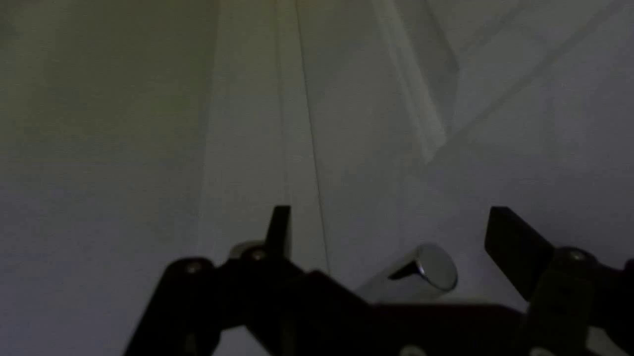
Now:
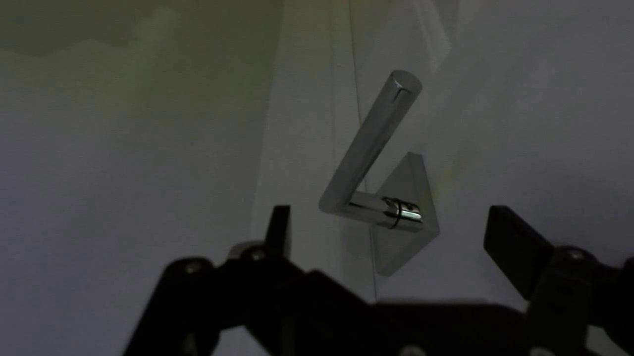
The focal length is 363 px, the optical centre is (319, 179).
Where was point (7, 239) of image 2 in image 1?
out of view
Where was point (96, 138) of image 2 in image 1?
out of view
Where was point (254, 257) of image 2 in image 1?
on the gripper
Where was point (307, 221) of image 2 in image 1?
hidden
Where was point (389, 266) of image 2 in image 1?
out of view
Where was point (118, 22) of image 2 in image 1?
out of view
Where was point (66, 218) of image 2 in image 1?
out of view
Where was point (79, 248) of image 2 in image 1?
out of view
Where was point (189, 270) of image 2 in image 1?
on the gripper
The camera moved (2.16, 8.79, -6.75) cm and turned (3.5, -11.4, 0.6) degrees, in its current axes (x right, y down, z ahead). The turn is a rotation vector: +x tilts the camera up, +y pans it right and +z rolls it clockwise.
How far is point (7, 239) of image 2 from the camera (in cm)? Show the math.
Same point in image 1: out of view, so can't triangulate
Depth ≈ 34.7 cm
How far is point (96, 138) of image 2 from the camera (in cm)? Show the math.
Same point in image 1: out of view, so can't triangulate
Depth ≈ 43.9 cm
